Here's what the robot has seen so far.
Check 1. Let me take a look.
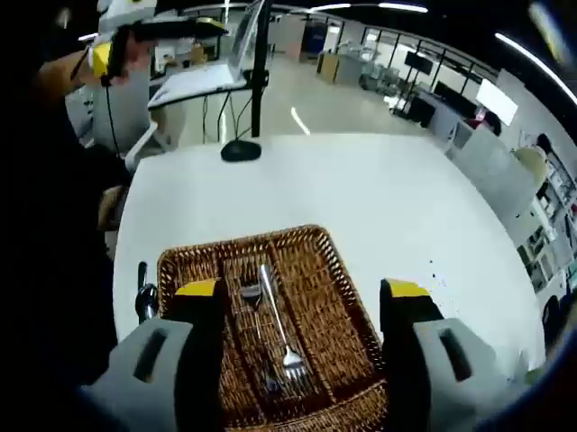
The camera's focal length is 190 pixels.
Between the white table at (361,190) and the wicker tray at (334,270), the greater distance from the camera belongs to the white table.
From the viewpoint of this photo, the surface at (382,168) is 0.50 meters away.
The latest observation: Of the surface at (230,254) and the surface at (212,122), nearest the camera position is the surface at (230,254).
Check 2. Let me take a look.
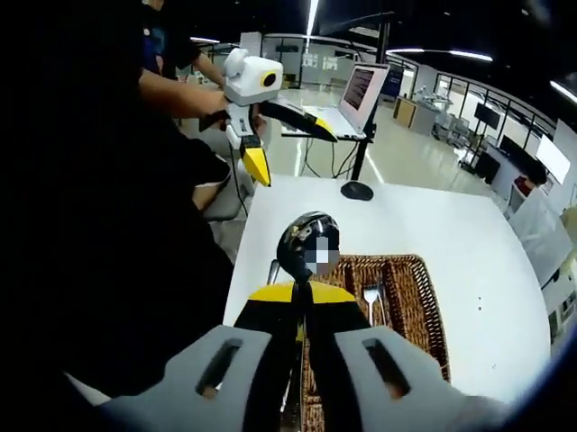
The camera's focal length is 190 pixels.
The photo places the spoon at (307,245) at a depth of 0.12 meters.
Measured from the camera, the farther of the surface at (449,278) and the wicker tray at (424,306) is the surface at (449,278).
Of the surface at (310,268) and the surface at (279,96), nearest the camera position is the surface at (310,268).
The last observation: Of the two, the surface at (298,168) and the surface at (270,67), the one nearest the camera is the surface at (270,67).
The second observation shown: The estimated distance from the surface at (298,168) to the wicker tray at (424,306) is 2.03 meters.
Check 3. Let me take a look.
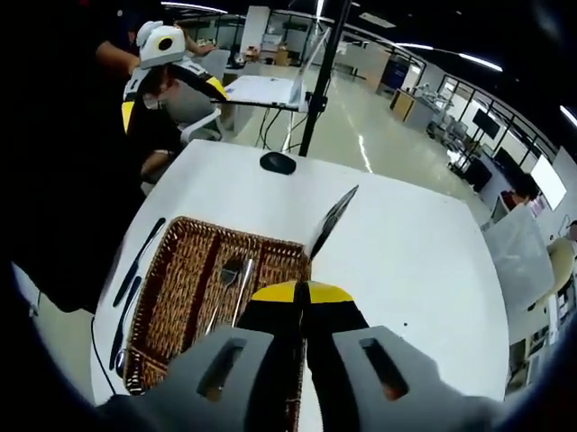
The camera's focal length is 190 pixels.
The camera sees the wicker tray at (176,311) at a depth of 0.22 meters.
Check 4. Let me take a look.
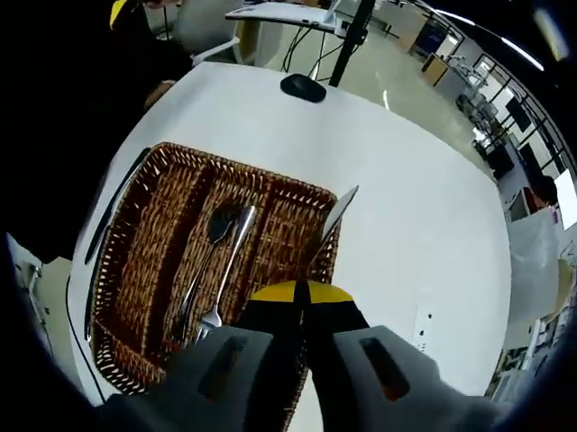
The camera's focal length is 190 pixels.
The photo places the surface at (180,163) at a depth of 0.23 meters.
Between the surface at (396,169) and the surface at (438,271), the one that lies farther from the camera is the surface at (396,169).
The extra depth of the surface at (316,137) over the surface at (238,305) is 0.13 meters.
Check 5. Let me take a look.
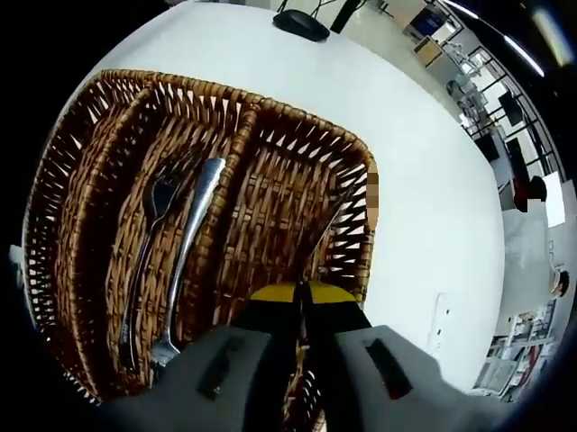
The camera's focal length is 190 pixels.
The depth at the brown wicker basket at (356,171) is 0.13 meters.
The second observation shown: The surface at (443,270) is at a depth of 0.36 meters.
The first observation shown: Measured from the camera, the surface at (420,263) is 0.31 meters away.
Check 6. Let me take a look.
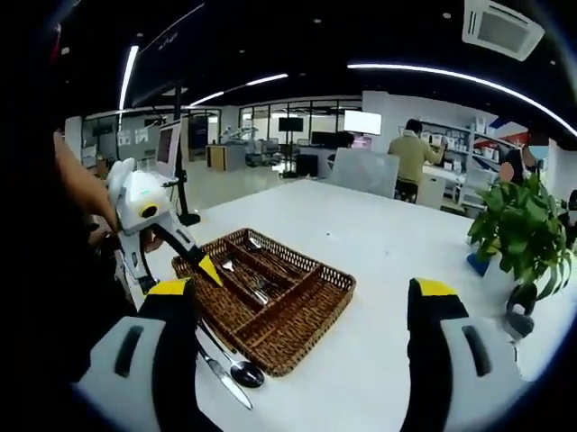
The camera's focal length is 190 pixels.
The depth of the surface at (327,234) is 0.63 meters.
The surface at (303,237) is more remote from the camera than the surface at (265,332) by 0.33 meters.
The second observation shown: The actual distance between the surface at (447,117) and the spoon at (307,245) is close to 5.98 meters.
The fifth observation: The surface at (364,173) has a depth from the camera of 0.12 meters.
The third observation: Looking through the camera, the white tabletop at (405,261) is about 0.38 meters away.
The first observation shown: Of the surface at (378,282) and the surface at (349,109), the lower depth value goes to the surface at (378,282).
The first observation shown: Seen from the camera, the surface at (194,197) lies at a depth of 0.34 meters.
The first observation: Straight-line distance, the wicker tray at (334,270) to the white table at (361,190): 0.22 meters.
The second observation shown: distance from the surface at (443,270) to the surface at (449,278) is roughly 0.03 meters
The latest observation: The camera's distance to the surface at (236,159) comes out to 5.11 meters.
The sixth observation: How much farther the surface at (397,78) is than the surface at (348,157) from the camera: 2.37 meters.
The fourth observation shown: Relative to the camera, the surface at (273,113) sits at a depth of 0.32 meters.
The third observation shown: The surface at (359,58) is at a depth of 4.53 meters.
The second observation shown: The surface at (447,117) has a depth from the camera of 3.71 meters.
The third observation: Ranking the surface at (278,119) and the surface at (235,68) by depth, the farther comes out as the surface at (278,119).
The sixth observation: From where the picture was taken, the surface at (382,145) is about 4.56 meters away.
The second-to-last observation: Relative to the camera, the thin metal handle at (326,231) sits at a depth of 0.13 meters.
